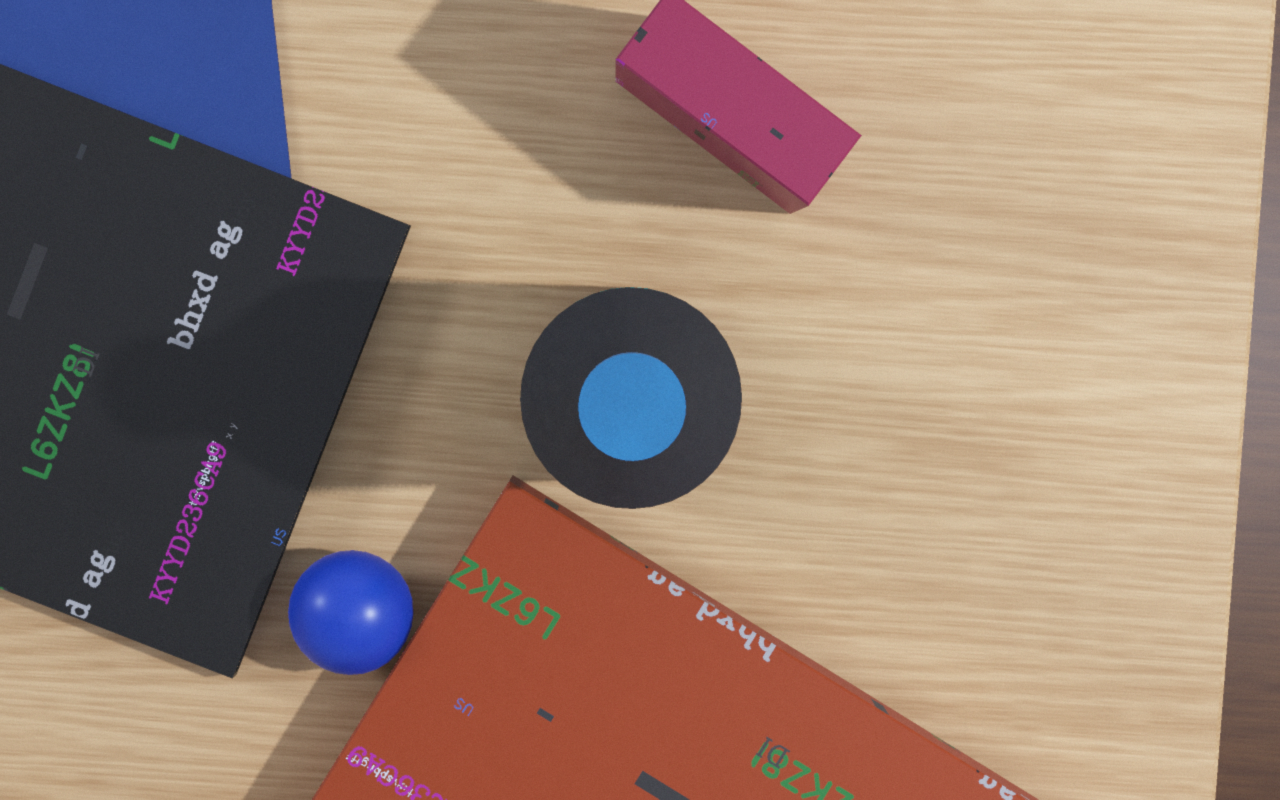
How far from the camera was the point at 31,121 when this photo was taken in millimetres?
883

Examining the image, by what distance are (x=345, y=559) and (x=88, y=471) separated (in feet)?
0.317

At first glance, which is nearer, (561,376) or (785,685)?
(561,376)

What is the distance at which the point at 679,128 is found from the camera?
0.890 m

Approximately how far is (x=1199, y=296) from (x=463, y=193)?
0.858 feet

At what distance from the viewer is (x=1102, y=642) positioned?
2.978 feet

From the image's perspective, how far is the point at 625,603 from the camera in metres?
0.875

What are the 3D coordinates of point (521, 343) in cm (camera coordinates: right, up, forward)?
(-4.2, 2.0, 90.1)

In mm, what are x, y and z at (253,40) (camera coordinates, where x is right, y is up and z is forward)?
(-135, 125, 893)

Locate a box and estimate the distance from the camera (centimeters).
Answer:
(733, 104), 80.9 centimeters

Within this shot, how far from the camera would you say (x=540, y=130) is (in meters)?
0.898

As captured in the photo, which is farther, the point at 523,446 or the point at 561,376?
the point at 523,446

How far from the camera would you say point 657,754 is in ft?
2.879

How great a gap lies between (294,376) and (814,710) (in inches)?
8.39

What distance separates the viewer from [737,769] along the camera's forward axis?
87.8 centimetres

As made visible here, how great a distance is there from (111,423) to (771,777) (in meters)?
0.259

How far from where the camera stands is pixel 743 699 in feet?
2.877
